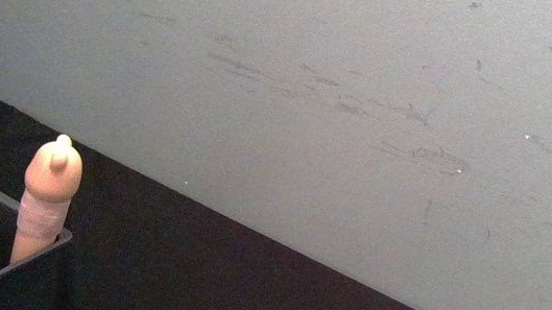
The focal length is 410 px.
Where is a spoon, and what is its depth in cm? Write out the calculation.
Pixel: (49, 197)
Edge pixels: (39, 249), (60, 135)
Size in pixels = sqrt((60 - 39)**2 + (249 - 135)**2) = 116 px
Actual size ~ 4.4 cm
Depth = focal length * actual size / size in pixels = 410 * 4.4 / 116 = 15.6 cm
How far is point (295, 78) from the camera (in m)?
0.395
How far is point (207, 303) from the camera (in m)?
0.333
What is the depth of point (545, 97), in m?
0.341
